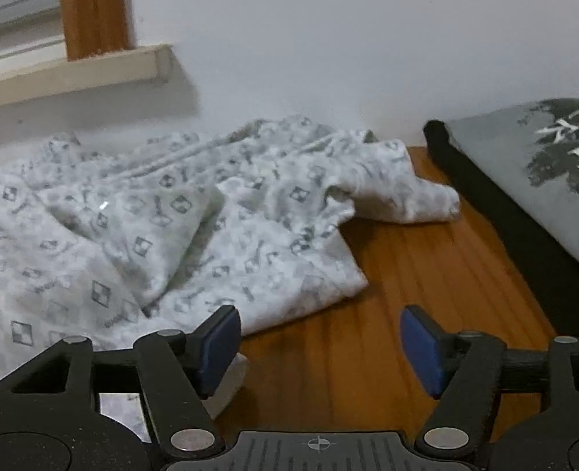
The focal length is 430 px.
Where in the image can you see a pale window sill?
[22, 79]

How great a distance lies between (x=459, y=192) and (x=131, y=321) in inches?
9.70

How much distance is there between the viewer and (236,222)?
254mm

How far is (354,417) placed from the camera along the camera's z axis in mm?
151

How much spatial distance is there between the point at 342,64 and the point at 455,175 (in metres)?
0.146

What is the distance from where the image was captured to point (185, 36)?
362 mm

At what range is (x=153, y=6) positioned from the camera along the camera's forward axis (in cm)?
34.7

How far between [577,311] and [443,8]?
300 millimetres

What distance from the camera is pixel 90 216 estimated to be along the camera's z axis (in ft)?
0.905

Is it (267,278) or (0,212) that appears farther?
(0,212)

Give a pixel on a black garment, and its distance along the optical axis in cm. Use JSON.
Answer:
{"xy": [512, 229], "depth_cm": 23.5}

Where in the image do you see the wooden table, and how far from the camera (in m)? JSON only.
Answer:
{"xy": [427, 258], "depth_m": 0.241}

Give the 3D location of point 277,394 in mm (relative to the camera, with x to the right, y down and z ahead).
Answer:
(-6, 63, 165)

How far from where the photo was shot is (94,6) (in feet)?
1.105

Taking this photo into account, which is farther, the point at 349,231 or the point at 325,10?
the point at 325,10

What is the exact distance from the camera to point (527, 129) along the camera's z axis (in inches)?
12.57

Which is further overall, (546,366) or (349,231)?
(349,231)

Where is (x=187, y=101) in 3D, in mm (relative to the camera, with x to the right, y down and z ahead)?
(-99, -126, 394)

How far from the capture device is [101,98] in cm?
39.3

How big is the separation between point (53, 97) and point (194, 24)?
0.562 ft
